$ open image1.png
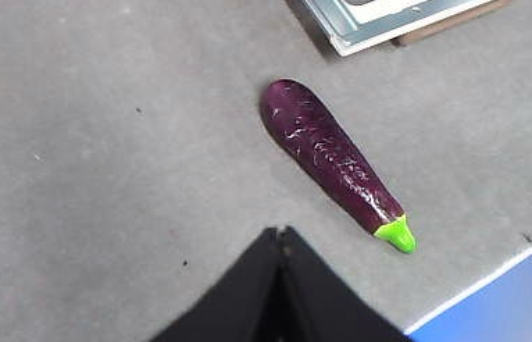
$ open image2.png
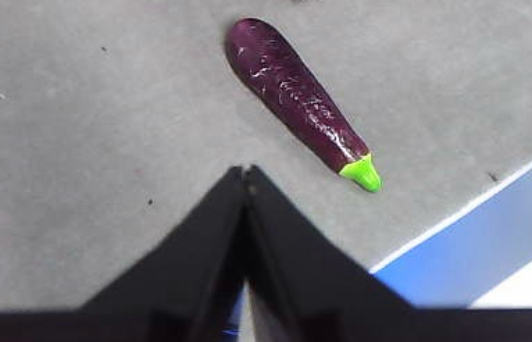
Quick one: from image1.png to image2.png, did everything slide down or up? Up.
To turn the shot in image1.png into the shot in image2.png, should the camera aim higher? No.
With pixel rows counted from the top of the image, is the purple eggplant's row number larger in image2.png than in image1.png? No.
